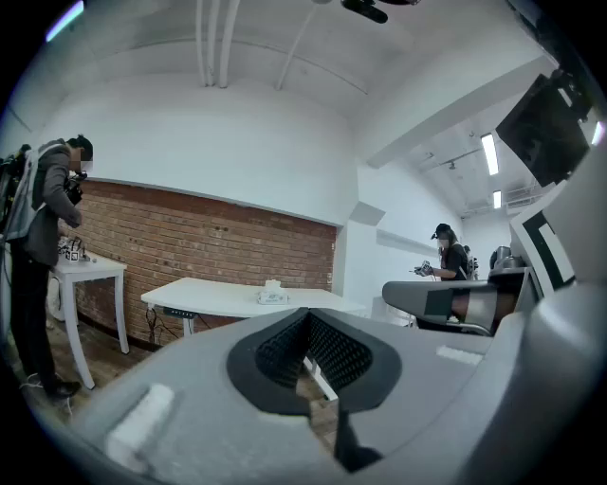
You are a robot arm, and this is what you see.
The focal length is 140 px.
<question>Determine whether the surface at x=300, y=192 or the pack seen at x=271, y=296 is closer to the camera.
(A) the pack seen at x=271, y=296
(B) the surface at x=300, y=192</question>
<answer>(A) the pack seen at x=271, y=296</answer>
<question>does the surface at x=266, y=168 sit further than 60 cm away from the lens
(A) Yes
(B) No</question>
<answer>(A) Yes</answer>
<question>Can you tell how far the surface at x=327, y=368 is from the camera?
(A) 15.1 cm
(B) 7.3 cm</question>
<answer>(B) 7.3 cm</answer>
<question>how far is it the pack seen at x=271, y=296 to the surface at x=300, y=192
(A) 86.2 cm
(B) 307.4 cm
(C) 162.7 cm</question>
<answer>(A) 86.2 cm</answer>
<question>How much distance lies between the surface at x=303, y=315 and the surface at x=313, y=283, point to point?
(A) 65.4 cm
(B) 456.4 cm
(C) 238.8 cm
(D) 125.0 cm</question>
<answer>(D) 125.0 cm</answer>
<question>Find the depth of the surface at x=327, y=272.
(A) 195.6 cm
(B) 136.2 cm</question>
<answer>(B) 136.2 cm</answer>
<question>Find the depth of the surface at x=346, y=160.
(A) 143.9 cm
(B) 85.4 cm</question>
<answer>(A) 143.9 cm</answer>
